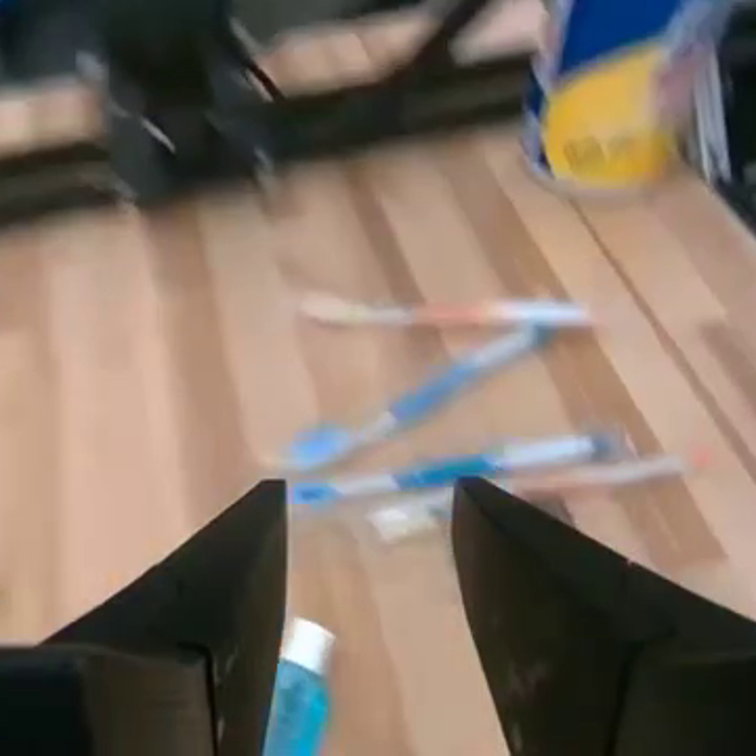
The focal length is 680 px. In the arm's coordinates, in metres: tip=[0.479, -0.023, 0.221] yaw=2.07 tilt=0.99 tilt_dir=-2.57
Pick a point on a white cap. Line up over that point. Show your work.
White cap: at (307, 643)
Going straight down, the gripper lands at: (395, 749)
Gap right in the picture ≈ -0.039 m
Gap up in the picture ≈ 0.044 m
Picture right, in the arm's axes = (cos(yaw), sin(yaw)) = (cos(2.07), sin(2.07)) = (-0.479, 0.878)
Picture up, in the arm's axes = (-sin(yaw), cos(yaw)) = (-0.878, -0.479)
Move = gap right × picture right + gap up × picture up = -0.039 × (-0.479, 0.878) + 0.044 × (-0.878, -0.479) = (-0.020, -0.055) m
Target = tip + move = (0.479, -0.023) + (-0.020, -0.055) = (0.459, -0.078) m
Length of the move = √((-0.020)² + (-0.055)²) = 0.059 m
Lined up already (within 0.02 m)? 0.059 ≥ 0.02, so no
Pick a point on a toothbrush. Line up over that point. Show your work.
Toothbrush: at (326, 442)
Going straight down, the gripper lands at: (395, 749)
Gap right in the picture ≈ -0.030 m
Gap up in the picture ≈ 0.159 m
Picture right, in the arm's axes = (cos(yaw), sin(yaw)) = (cos(2.07), sin(2.07)) = (-0.479, 0.878)
Picture up, in the arm's axes = (-sin(yaw), cos(yaw)) = (-0.878, -0.479)
Move = gap right × picture right + gap up × picture up = -0.030 × (-0.479, 0.878) + 0.159 × (-0.878, -0.479) = (-0.125, -0.103) m
Target = tip + move = (0.479, -0.023) + (-0.125, -0.103) = (0.354, -0.126) m
Length of the move = √((-0.125)² + (-0.103)²) = 0.162 m
Lined up already (within 0.02 m)? 0.162 ≥ 0.02, so no
